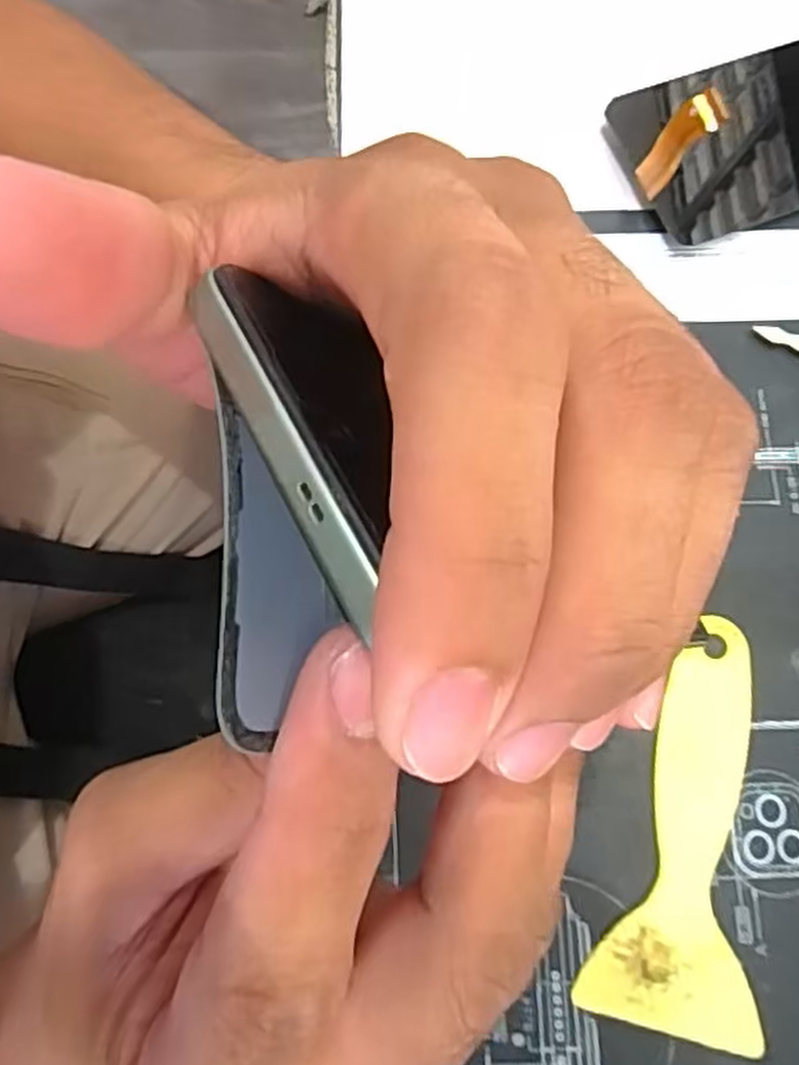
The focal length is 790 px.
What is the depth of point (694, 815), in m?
0.252
